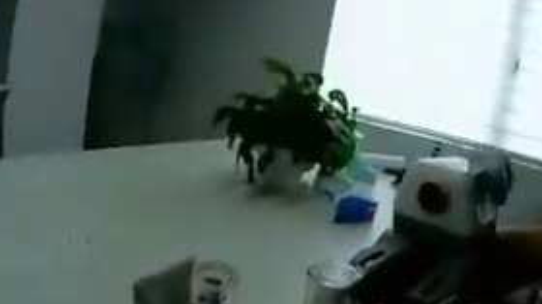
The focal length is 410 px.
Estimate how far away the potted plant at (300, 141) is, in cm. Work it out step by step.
Physical span ≈ 33.6 cm
Edges: (248, 93), (335, 173)
Span in pixels = √((335 - 248)² + (173 - 93)²) = 118 px
Depth = focal length × physical span / span in pixels = 410 × 33.6 / 118 = 116.7 cm
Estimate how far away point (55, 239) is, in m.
0.607
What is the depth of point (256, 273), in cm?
65.7
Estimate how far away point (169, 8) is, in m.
3.165
